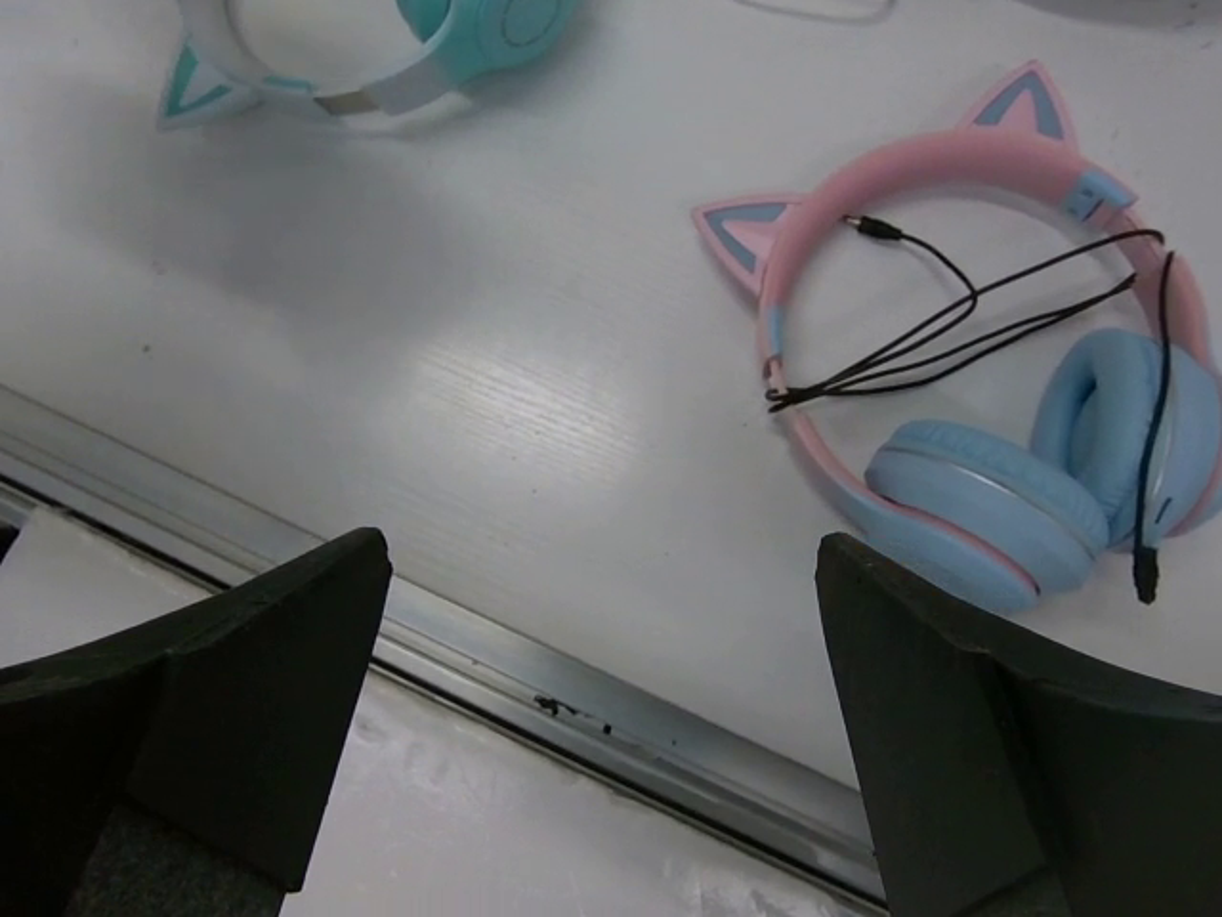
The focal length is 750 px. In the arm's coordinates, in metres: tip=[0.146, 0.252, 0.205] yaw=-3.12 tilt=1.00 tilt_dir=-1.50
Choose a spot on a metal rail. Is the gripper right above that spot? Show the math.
Metal rail: at (573, 669)
Spot straight below the gripper: (649, 551)
Error right in the image: about -0.033 m
Error up in the image: about -0.052 m
Image right, in the arm's axes = (cos(yaw), sin(yaw)) = (cos(-3.12), sin(-3.12)) = (-1.000, -0.022)
Image up, in the arm's axes = (-sin(yaw), cos(yaw)) = (0.022, -1.000)
Move = error right * image right + error up * image up = -0.033 * (-1.000, -0.022) + (-0.052) * (0.022, -1.000) = (0.032, 0.053) m
Goal = tip + move = (0.146, 0.252) + (0.032, 0.053) = (0.178, 0.305) m
Distance to move = sqrt(0.032^2 + 0.053^2) = 0.062 m
Lined up (within 0.02 m)? 0.062 >= 0.02, so no
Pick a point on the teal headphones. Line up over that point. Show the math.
Teal headphones: at (363, 77)
Spot straight below the gripper: (649, 551)
Error right in the image: about -0.128 m
Error up in the image: about 0.213 m
Image right, in the arm's axes = (cos(yaw), sin(yaw)) = (cos(-3.12), sin(-3.12)) = (-1.000, -0.022)
Image up, in the arm's axes = (-sin(yaw), cos(yaw)) = (0.022, -1.000)
Move = error right * image right + error up * image up = -0.128 * (-1.000, -0.022) + 0.213 * (0.022, -1.000) = (0.133, -0.210) m
Goal = tip + move = (0.146, 0.252) + (0.133, -0.210) = (0.279, 0.042) m
Distance to move = sqrt(0.133^2 + (-0.210)^2) = 0.249 m
Already lined up (within 0.02 m)? 0.249 >= 0.02, so no
